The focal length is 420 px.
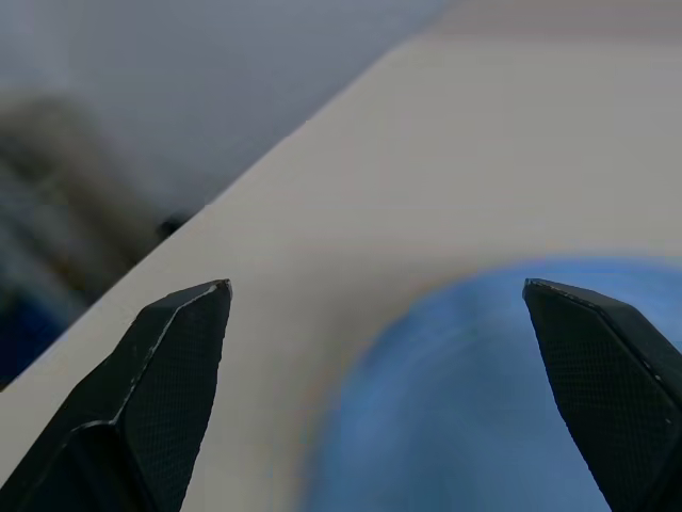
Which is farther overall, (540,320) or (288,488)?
(288,488)

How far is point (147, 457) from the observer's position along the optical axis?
62 mm

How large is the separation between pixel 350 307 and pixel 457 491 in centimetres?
7.9

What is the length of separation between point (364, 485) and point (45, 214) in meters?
1.006

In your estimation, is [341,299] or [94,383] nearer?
[94,383]

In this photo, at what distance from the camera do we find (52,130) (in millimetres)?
1016

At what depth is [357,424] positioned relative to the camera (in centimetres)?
13.9

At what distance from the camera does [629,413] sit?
0.065m

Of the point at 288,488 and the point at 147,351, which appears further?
the point at 288,488

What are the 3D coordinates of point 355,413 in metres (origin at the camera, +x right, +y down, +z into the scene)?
(0.005, 0.052, 0.142)

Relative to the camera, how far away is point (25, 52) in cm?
91.5

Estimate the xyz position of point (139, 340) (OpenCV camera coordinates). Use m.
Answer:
(-0.033, 0.013, 0.068)

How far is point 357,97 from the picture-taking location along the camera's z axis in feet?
1.110

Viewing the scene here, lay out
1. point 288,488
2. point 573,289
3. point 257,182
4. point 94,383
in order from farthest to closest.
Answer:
point 257,182 → point 288,488 → point 573,289 → point 94,383

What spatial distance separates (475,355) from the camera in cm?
14.9

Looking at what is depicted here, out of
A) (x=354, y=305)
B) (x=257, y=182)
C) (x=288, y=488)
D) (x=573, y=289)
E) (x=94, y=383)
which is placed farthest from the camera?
(x=257, y=182)

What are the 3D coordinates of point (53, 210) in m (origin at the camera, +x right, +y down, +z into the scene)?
(-0.626, -0.105, 0.908)

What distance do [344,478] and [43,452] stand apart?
9.4 centimetres

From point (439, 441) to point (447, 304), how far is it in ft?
0.172

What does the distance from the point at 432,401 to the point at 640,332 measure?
0.269ft

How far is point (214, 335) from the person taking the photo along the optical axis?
0.090 meters

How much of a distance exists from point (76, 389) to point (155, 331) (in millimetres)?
14

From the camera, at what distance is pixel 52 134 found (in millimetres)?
1020
